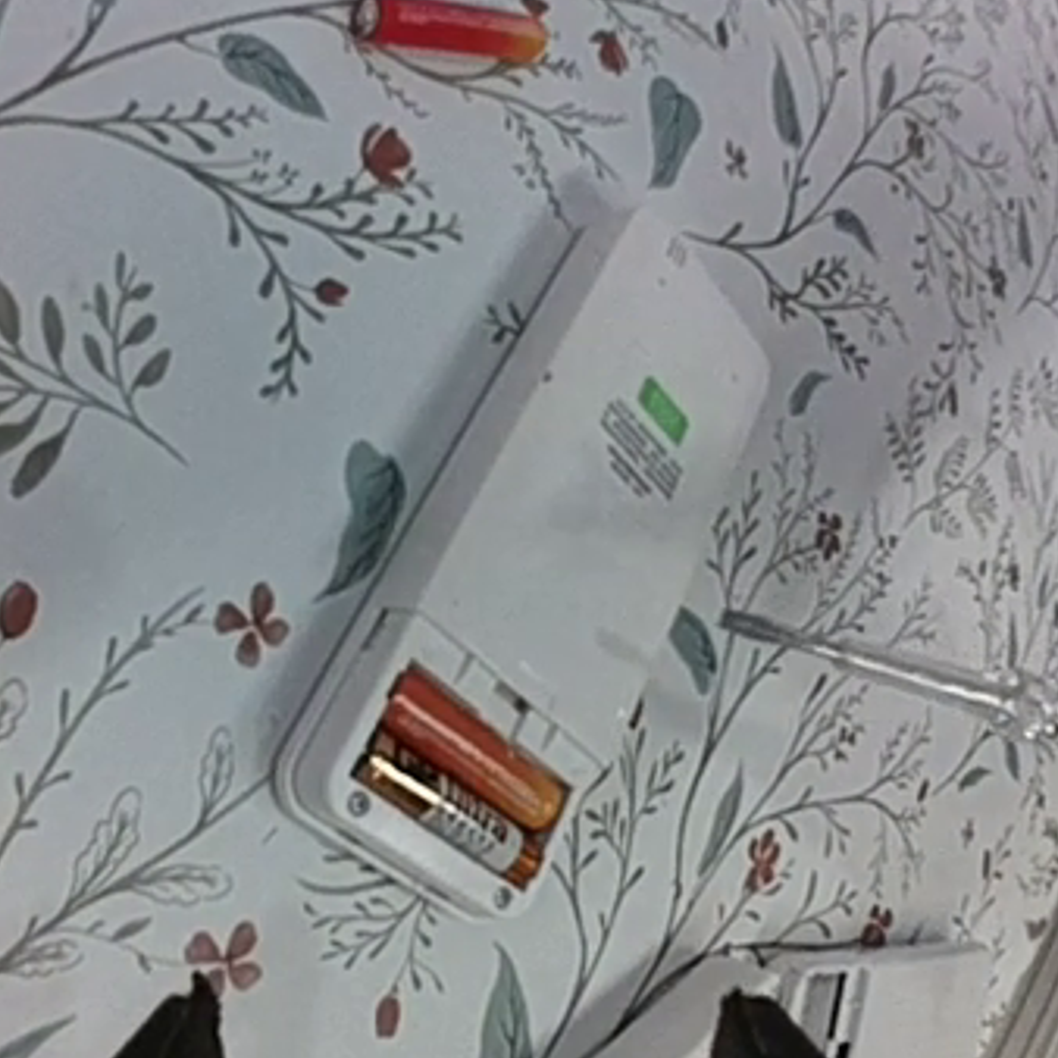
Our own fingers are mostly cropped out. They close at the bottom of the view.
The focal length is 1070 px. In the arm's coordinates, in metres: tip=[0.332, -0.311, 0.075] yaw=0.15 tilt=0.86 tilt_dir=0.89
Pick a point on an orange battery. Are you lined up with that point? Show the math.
Orange battery: at (430, 721)
Going straight down, the gripper lands at: (150, 885)
Offset right in the image ≈ 0.043 m
Offset up in the image ≈ 0.024 m
Image right, in the arm's axes = (cos(yaw), sin(yaw)) = (cos(0.15), sin(0.15)) = (0.989, 0.149)
Image up, in the arm's axes = (-sin(yaw), cos(yaw)) = (-0.149, 0.989)
Move = offset right × image right + offset up × image up = 0.043 × (0.989, 0.149) + 0.024 × (-0.149, 0.989) = (0.039, 0.030) m
New position = tip + move = (0.332, -0.311) + (0.039, 0.030) = (0.371, -0.281) m
Length of the move = √(0.039² + 0.030²) = 0.049 m
Lined up (within 0.02 m)? 0.049 ≥ 0.02, so no
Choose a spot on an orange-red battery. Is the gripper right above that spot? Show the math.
Orange-red battery: at (383, 20)
Going straight down, the gripper lands at: (150, 885)
Offset right in the image ≈ 0.036 m
Offset up in the image ≈ 0.146 m
Image right, in the arm's axes = (cos(yaw), sin(yaw)) = (cos(0.15), sin(0.15)) = (0.989, 0.149)
Image up, in the arm's axes = (-sin(yaw), cos(yaw)) = (-0.149, 0.989)
Move = offset right × image right + offset up × image up = 0.036 × (0.989, 0.149) + 0.146 × (-0.149, 0.989) = (0.014, 0.150) m
New position = tip + move = (0.332, -0.311) + (0.014, 0.150) = (0.346, -0.161) m
Length of the move = √(0.014² + 0.150²) = 0.151 m
Lined up (within 0.02 m)? 0.151 ≥ 0.02, so no
